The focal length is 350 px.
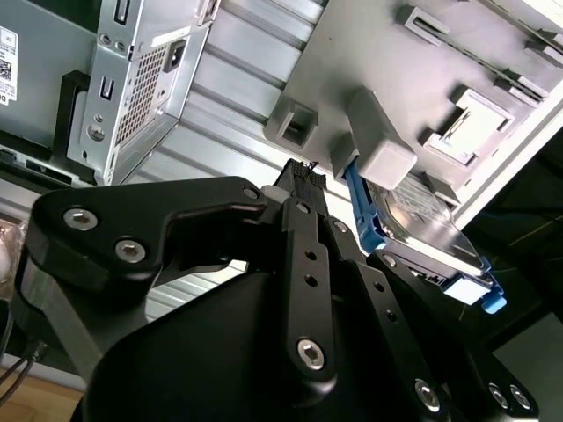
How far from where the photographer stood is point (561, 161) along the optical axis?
1.145 m

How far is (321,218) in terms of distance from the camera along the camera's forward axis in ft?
0.437

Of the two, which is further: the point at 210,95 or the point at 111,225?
the point at 210,95

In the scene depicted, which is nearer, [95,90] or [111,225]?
[111,225]

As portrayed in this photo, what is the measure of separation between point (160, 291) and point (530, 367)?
169.8 centimetres

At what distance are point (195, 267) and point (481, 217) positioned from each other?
142.2 cm

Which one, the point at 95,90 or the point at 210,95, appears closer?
the point at 95,90

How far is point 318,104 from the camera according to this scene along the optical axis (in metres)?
0.333

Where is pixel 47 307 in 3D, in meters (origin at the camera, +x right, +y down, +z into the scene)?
(-0.048, 0.020, 0.071)

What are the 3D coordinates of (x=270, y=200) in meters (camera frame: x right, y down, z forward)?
(-0.004, -0.003, 0.131)

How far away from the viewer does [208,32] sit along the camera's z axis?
304mm

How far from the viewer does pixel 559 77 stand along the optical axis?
306mm

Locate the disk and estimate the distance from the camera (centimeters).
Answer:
(422, 230), 25.5 centimeters

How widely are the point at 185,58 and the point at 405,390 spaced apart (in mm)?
318

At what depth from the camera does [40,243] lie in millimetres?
67

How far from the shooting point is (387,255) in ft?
0.408

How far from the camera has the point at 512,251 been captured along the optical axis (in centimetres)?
136.8

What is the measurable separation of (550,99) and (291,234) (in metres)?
0.356
